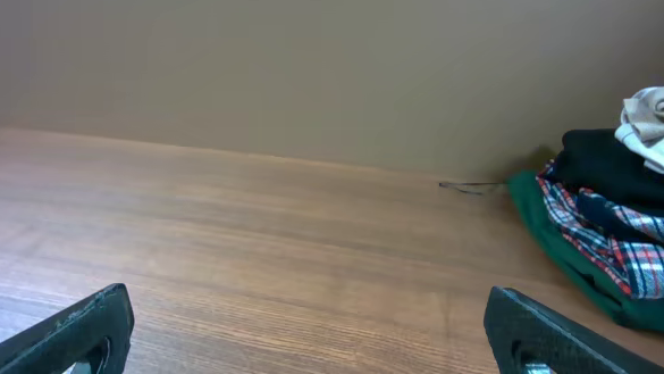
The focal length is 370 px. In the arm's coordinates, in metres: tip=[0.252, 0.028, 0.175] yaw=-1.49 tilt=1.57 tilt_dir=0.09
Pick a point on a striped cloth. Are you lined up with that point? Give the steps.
Striped cloth: at (643, 266)
Spot straight below the gripper: below the image
Gap right in the image ~ 0.284 m
Gap up in the image ~ 0.182 m
Image right, in the arm's axes = (cos(yaw), sin(yaw)) = (cos(-1.49), sin(-1.49)) = (0.081, -0.997)
Image up, in the arm's axes = (-sin(yaw), cos(yaw)) = (0.997, 0.081)
Move = gap right * image right + gap up * image up = 0.284 * (0.081, -0.997) + 0.182 * (0.997, 0.081) = (0.204, -0.268) m
New position = tip + move = (0.252, 0.028) + (0.204, -0.268) = (0.456, -0.240) m
Length of the move = sqrt(0.204**2 + (-0.268)**2) = 0.337 m
Lined up (within 0.02 m)? 0.337 >= 0.02, so no
